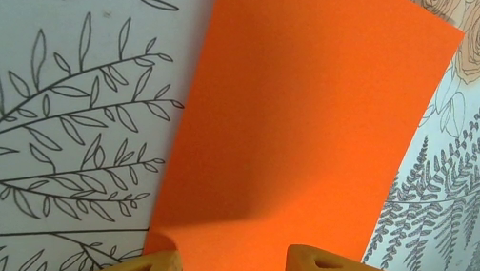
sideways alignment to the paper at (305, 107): Right 1.9 cm
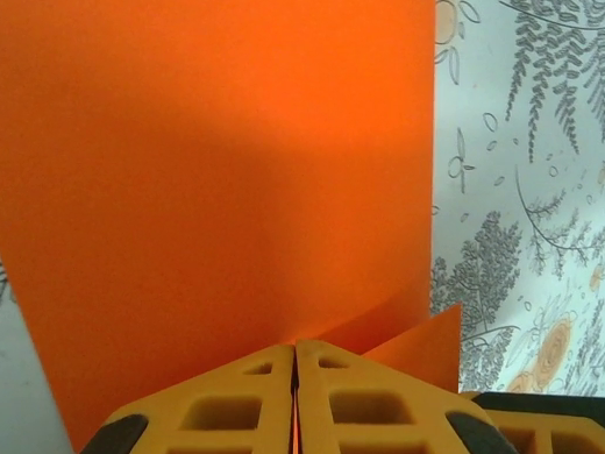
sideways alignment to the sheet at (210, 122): Left 1.5 cm
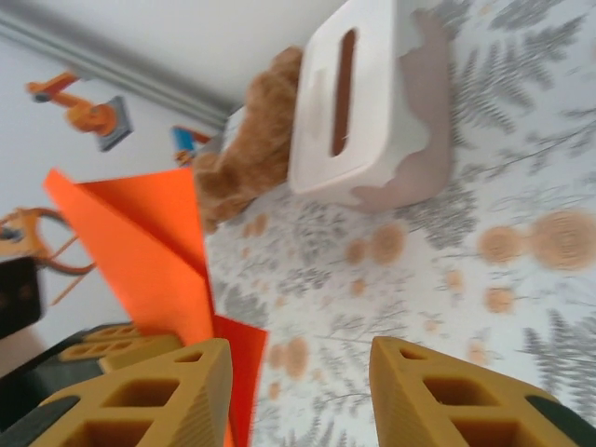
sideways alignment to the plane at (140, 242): Left 8.9 cm
